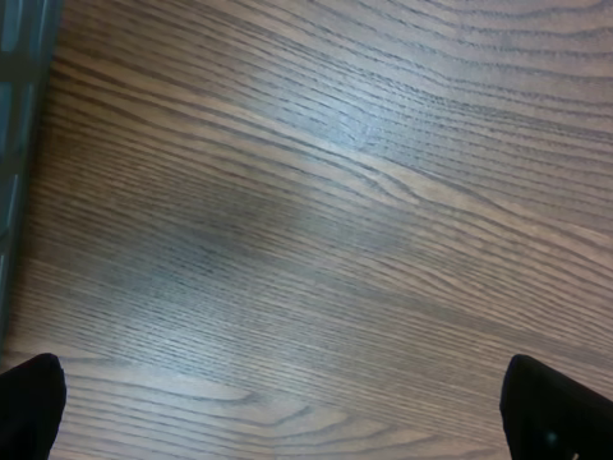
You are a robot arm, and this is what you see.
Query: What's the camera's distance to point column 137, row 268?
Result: 0.230 meters
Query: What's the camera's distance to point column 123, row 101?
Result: 0.204 meters
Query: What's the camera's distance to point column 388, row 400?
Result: 0.281 meters
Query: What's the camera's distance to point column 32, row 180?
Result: 0.207 meters
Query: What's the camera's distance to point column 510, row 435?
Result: 0.089 meters
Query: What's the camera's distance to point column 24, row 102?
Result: 0.167 meters
